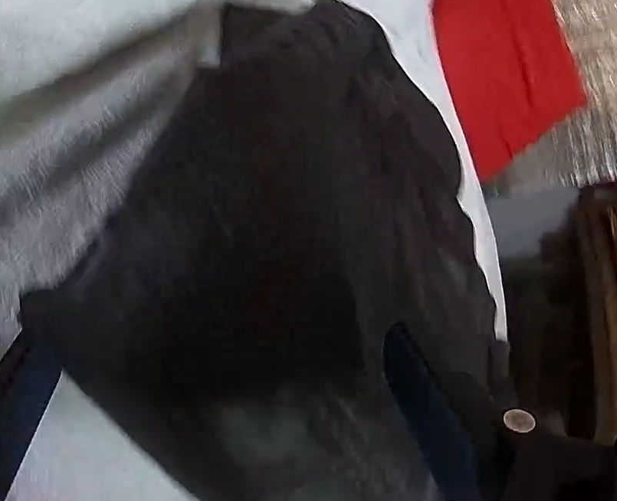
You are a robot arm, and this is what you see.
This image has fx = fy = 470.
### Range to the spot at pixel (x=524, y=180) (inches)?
~42.1 in

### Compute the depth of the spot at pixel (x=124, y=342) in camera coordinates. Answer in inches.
~4.8 in

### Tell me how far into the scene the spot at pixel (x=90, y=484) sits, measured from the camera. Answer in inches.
~4.6 in

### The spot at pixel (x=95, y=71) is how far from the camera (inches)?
~5.1 in

